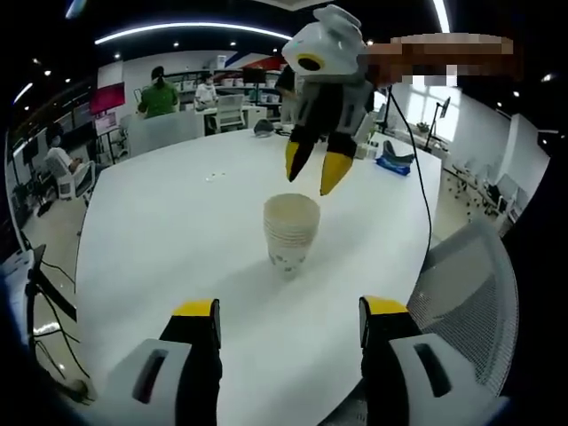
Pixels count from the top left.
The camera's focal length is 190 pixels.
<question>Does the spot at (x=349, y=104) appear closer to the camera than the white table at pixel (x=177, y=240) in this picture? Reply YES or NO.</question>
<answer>YES</answer>
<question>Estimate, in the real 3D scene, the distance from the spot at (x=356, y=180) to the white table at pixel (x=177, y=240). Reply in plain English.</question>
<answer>Going straight from the spot at (x=356, y=180) to the white table at pixel (x=177, y=240) covers 22.5 inches.</answer>
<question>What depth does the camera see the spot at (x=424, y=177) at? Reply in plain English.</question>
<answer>The range from the camera to the spot at (x=424, y=177) is 30.5 inches.</answer>
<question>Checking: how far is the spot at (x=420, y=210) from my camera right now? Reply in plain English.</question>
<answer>From where the picture was taken, the spot at (x=420, y=210) is about 19.8 inches away.</answer>
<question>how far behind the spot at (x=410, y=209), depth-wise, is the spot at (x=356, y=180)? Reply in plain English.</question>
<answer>The spot at (x=356, y=180) is more remote from the camera than the spot at (x=410, y=209) by 4.5 inches.</answer>
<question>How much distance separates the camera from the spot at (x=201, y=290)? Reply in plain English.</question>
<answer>The distance between the lens and the spot at (x=201, y=290) is 9.9 inches.</answer>
